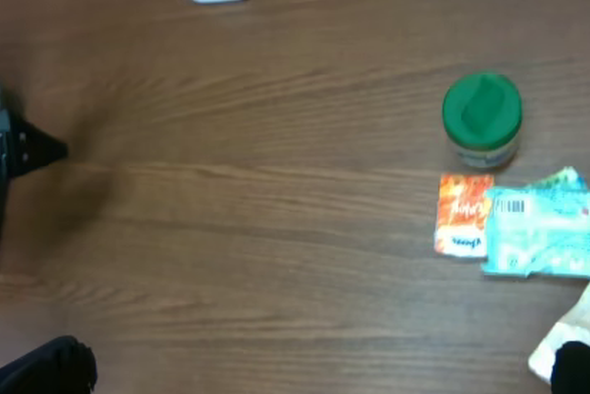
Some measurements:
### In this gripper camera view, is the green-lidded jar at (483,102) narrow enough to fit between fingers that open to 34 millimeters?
no

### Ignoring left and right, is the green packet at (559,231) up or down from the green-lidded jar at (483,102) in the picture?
down

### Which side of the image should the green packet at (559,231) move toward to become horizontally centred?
left

